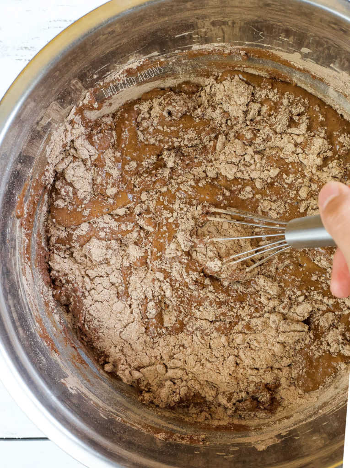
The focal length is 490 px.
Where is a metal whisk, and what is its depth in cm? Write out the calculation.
Location: (274, 234)
Edge pixels: (211, 238), (331, 237)
Size in pixels = sqrt((331 - 211)^2 + (238 - 237)^2) = 120 px
Actual size: about 7.0 cm
Distance from the camera = focal length * actual size / size in pixels = 490 * 7.0 / 120 = 28.6 cm
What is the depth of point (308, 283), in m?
0.32
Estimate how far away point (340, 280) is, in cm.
28.4
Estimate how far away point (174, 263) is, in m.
0.31
